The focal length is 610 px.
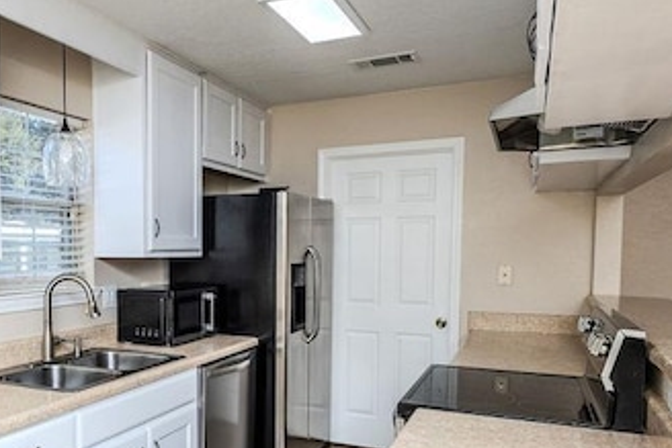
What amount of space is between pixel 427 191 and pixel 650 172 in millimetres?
1665

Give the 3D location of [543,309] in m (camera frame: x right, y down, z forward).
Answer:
(1.17, 0.52, 3.87)

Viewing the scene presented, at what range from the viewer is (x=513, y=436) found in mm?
1771

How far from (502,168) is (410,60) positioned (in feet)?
3.05

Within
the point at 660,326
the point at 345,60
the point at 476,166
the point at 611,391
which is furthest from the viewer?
the point at 476,166

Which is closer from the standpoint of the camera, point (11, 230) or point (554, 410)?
point (554, 410)

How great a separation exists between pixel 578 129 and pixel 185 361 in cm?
172

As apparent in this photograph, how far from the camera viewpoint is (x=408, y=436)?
1713mm

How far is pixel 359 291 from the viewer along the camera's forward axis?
4224 millimetres

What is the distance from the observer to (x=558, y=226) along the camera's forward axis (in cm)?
388

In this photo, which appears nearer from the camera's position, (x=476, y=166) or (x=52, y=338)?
(x=52, y=338)

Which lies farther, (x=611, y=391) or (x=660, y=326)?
(x=660, y=326)

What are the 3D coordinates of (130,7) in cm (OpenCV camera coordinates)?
(-86, -90, 254)

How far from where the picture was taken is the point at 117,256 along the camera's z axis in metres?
2.87

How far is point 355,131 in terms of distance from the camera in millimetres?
4217

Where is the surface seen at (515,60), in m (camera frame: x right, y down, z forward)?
(0.89, -0.84, 3.60)

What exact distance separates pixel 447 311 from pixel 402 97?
54.4 inches

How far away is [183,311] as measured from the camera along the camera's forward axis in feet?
10.0

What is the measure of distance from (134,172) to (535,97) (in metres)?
1.85

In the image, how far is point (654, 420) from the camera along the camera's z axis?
1810 mm

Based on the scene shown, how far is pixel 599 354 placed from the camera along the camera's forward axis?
2.28 meters

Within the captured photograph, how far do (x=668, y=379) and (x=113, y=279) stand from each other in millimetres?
2434

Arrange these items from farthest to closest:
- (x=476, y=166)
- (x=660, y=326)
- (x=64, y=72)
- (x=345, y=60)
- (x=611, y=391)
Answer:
(x=476, y=166)
(x=345, y=60)
(x=64, y=72)
(x=660, y=326)
(x=611, y=391)
